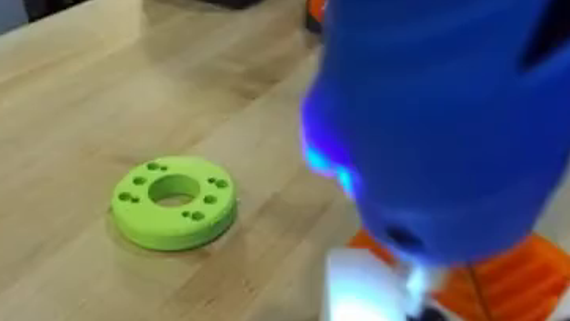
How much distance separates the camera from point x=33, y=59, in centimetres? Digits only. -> 62.3
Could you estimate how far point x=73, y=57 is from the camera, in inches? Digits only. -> 24.8
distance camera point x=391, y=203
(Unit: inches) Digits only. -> 3.6
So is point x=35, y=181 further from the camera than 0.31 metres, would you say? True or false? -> true
